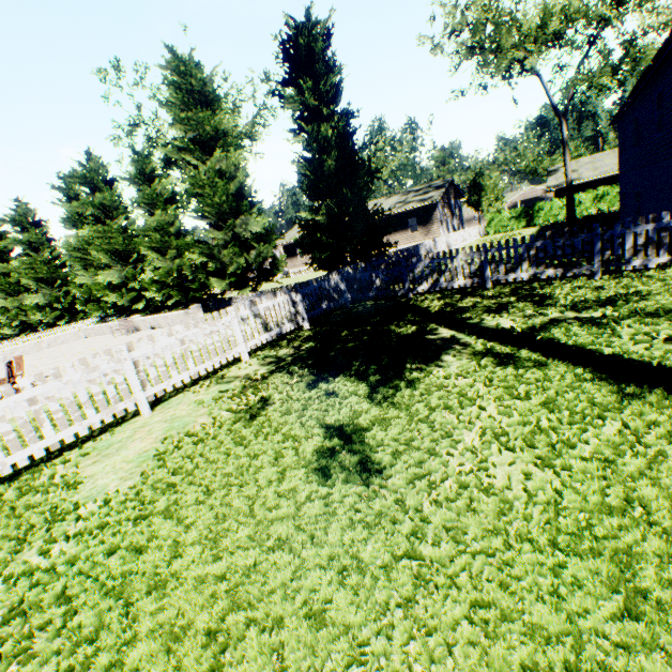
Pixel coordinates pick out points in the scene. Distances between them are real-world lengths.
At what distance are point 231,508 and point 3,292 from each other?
4552 centimetres

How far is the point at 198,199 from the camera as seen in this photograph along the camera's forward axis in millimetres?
19070

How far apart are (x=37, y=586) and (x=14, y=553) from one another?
0.74m

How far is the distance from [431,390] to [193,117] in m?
18.8

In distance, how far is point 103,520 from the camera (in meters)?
3.71

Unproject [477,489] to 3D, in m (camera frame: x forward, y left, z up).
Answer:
(2.92, -1.21, -1.31)

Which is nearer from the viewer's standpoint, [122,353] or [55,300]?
[122,353]

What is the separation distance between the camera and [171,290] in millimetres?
22808

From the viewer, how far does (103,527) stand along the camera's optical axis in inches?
140

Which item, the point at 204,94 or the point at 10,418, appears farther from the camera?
the point at 204,94

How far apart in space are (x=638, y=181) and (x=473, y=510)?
74.1 feet

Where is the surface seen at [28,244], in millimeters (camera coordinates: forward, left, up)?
(29379, 26228, 7788)

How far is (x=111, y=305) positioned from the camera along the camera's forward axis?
24858 mm

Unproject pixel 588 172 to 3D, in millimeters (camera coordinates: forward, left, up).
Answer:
(32103, -23743, 15353)

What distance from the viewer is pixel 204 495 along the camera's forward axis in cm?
364

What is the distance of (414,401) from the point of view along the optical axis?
182 inches

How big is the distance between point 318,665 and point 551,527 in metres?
1.74

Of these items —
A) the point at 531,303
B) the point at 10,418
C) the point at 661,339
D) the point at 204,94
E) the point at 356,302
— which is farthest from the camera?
the point at 204,94

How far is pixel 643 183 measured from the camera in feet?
53.5

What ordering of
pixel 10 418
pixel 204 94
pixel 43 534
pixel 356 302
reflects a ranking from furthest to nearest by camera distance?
pixel 204 94 → pixel 356 302 → pixel 10 418 → pixel 43 534

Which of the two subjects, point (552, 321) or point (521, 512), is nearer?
point (521, 512)

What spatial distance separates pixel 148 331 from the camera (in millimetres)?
20997

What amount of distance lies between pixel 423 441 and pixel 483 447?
604 millimetres
